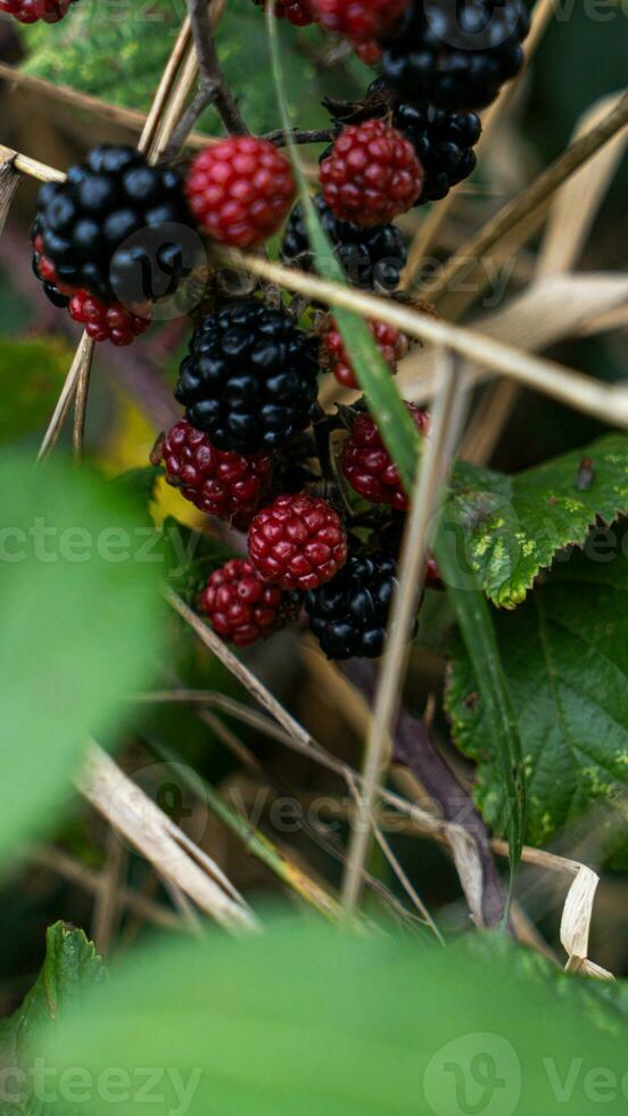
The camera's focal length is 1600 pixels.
Input: will need to grip the ripe black blackberry seen at [110, 226], how wide is it
1) 0.010 m
2) 0.022 m
3) 0.105 m
4) 0.048 m
Output: 2
